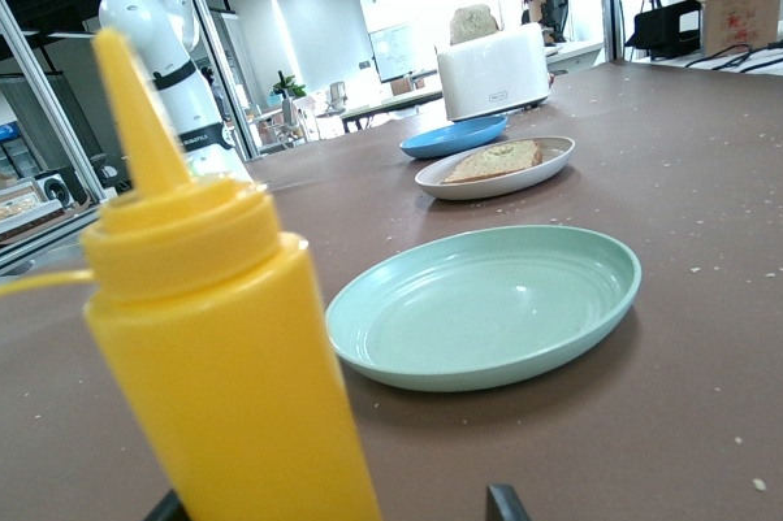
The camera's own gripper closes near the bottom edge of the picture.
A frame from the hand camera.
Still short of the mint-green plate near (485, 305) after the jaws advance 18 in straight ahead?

Nope

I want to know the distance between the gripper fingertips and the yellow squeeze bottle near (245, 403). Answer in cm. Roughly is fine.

8 cm

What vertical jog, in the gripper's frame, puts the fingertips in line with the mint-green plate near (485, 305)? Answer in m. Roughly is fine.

Up 0.04 m

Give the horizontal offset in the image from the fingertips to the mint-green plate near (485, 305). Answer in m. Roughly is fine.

Right 0.08 m

